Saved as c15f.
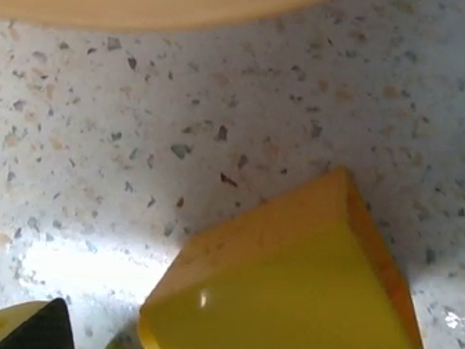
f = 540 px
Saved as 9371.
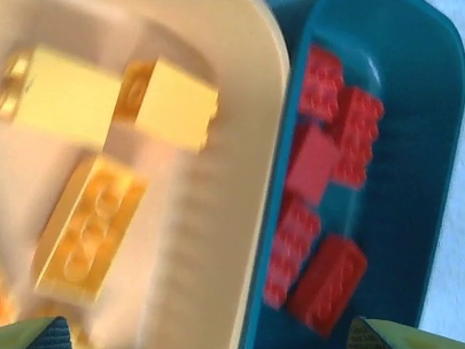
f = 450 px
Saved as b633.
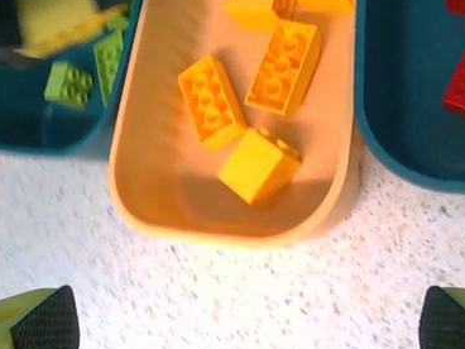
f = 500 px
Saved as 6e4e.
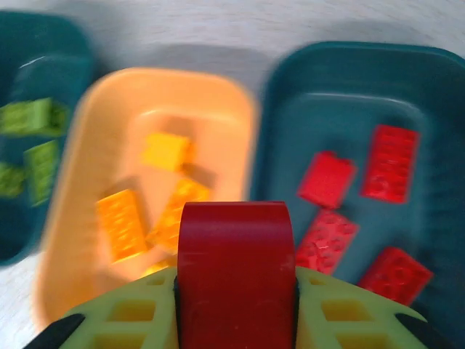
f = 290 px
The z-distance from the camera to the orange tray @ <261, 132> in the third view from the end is 216 millimetres.
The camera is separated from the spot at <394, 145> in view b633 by 280 millimetres.
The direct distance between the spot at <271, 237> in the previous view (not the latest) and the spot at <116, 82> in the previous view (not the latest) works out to 163 millimetres.
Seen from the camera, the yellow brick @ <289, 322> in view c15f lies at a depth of 89 millimetres.
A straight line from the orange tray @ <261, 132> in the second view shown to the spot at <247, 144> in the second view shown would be 10 millimetres long.
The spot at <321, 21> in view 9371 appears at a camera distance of 285 millimetres.
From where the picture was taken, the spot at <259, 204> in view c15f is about 117 millimetres away.
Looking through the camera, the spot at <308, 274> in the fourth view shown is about 82 millimetres away.
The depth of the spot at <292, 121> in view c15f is 111 millimetres.
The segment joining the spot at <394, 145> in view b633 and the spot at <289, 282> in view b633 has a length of 110 millimetres.
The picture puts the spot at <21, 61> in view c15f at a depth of 120 millimetres.
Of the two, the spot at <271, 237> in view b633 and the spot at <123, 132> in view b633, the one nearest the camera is the spot at <271, 237> in view b633.
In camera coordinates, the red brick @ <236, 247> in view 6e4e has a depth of 73 millimetres.
